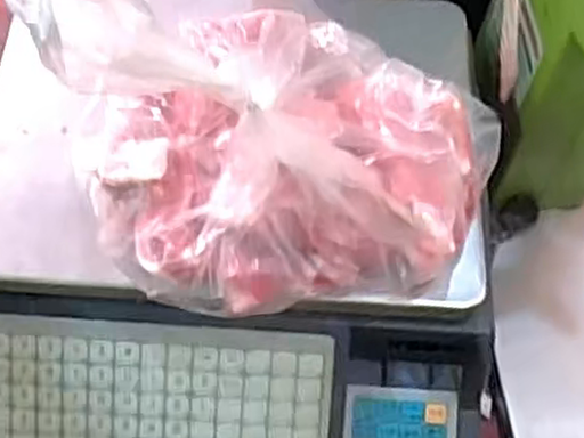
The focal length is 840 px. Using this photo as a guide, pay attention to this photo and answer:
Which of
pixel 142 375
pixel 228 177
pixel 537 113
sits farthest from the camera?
pixel 537 113

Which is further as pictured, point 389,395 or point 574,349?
point 574,349

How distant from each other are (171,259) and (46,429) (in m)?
0.167

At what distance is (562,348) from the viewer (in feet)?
2.240

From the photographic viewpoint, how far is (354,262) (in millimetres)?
496

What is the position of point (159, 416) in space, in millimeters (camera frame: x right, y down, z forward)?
(-86, 128, 538)

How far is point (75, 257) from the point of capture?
0.525 meters

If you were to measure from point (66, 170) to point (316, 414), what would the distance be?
228 mm

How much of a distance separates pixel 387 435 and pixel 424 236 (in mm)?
158

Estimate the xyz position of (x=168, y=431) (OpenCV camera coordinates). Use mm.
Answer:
(-80, 138, 540)

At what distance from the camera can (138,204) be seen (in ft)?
1.583

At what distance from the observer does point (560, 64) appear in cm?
58.8

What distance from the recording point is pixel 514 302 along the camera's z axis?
2.318ft

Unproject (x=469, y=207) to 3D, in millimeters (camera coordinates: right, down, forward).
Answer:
(109, -7, 520)

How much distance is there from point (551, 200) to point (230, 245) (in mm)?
359

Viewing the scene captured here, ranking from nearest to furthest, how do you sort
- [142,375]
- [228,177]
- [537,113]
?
[228,177]
[142,375]
[537,113]

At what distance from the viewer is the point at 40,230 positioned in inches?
20.71

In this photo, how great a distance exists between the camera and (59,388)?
1.754 feet

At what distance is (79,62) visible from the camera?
35.0 cm

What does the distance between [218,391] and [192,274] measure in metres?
0.104

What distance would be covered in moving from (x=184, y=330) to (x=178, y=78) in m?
0.194

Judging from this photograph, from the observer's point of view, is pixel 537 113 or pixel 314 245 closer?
pixel 314 245

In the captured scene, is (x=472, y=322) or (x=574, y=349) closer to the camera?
(x=472, y=322)
